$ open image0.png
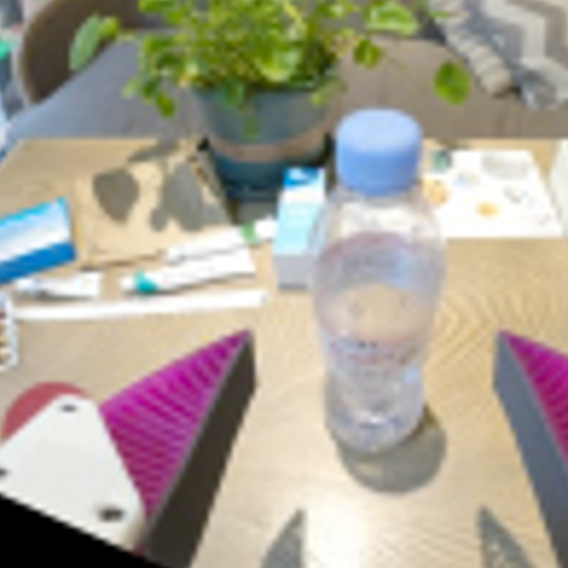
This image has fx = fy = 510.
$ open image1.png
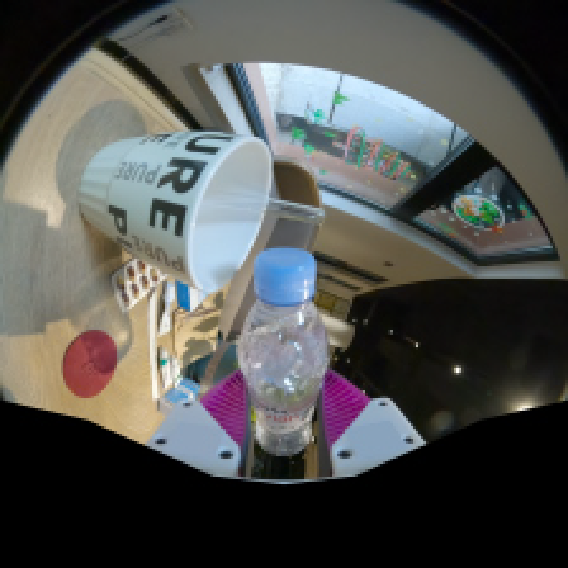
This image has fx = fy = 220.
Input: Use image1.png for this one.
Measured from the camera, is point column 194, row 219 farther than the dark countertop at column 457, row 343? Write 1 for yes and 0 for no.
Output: 0
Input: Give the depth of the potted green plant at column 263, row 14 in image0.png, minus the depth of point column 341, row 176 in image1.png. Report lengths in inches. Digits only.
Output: -38.4
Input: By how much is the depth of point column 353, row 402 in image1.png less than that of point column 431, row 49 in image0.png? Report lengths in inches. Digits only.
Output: 44.4
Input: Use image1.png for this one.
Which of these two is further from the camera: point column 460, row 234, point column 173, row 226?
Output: point column 460, row 234
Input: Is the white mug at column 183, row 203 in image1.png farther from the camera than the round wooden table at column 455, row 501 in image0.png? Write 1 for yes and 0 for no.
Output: 0
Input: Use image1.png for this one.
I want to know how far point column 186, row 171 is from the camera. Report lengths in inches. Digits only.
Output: 2.9
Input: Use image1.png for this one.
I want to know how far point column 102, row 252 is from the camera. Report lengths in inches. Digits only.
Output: 5.7
